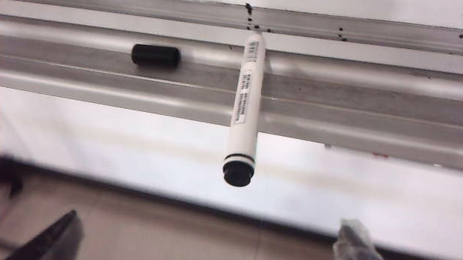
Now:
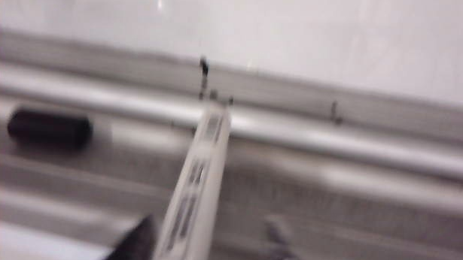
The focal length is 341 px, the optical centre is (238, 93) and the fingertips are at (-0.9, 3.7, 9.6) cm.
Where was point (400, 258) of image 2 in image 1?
[376, 122]
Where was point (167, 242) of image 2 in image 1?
[235, 117]
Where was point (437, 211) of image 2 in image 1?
[410, 93]
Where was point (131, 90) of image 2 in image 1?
[202, 27]
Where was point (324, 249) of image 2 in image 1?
[329, 120]
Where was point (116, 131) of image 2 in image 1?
[195, 55]
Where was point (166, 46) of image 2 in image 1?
out of view
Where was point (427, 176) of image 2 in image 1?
[405, 72]
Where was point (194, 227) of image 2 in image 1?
[247, 107]
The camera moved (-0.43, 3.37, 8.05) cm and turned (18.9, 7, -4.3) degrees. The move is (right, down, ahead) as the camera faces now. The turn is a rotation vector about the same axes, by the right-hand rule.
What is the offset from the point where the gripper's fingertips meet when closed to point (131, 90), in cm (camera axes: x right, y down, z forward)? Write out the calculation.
Match in image 1: (202, 27)
Lens distortion: small
Corrected for the turn = (202, 27) rotated by (-18.9, -7, 4.3) degrees = (160, 136)
Shift in y = 136 - 90 = 46 px
Pixels from centre = 136 - 93 = 43 px
Depth = (focal length * move down - pixels from centre * move ahead) / shift = (341 * 3.37 - 43 * 8.05) / 46 = (1149.17 - 346.15) / 46 = 803.02 / 46 = 17.5 cm
Right of the camera = (x - centre x) * depth / focal length = (131 - 238) * 17.5 / 341 = -5.5 cm
Down from the camera = (y - centre y) * depth / focal length = (90 - 93) * 17.5 / 341 = -0.2 cm
Offset = (right, down, depth) - fingertips = (-5.5, -0.2, 17.5) - (-0.9, 3.7, 9.6) = (-4.6, -3.9, 7.9) cm
Between the fingers? no
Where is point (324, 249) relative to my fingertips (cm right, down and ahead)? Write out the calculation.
Match in image 1: (329, 120)
Lens distortion: small
Corrected for the turn = (329, 120) rotated by (-18.9, -7, 4.3) degrees = (284, 244)
Shift in x = 284 - 324 = -40 px
Pixels from centre = 284 - 238 = 46 px
Depth = (focal length * move right - pixels from centre * move ahead) / shift = (341 * (-0.43) - 46 * 8.05) / (-40) = (-146.63 - 370.3) / (-40) = -516.93 / (-40) = 12.9 cm
Right of the camera = (x - centre x) * depth / focal length = (324 - 238) * 12.9 / 341 = 3.3 cm
Down from the camera = (y - centre y) * depth / focal length = (249 - 93) * 12.9 / 341 = 5.9 cm
Offset = (right, down, depth) - fingertips = (3.3, 5.9, 12.9) - (-0.9, 3.7, 9.6) = (4.2, 2.2, 3.3) cm
Between the fingers? no
